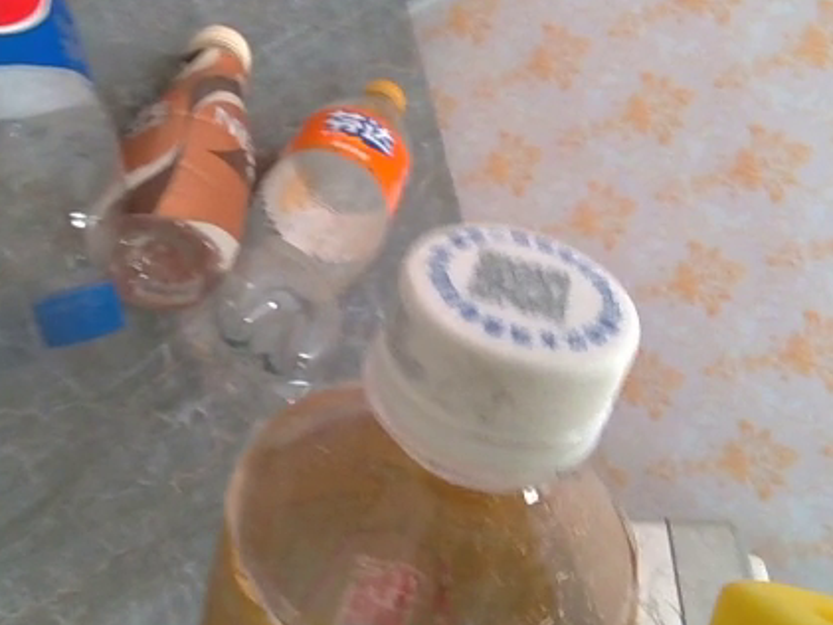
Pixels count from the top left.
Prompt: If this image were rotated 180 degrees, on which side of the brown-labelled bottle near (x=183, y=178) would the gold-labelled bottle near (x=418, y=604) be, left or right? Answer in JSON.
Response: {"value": "left"}

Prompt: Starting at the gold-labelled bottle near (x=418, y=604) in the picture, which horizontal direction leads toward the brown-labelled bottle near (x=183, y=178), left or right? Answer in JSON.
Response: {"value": "left"}

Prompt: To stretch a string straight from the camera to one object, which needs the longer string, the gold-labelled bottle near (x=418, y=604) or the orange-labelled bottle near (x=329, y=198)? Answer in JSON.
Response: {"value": "the orange-labelled bottle"}

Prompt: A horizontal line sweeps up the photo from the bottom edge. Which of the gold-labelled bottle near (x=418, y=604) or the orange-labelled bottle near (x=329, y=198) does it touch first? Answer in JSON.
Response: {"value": "the gold-labelled bottle"}

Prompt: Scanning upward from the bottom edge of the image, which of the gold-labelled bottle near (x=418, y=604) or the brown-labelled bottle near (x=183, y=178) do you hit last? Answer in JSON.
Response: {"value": "the brown-labelled bottle"}

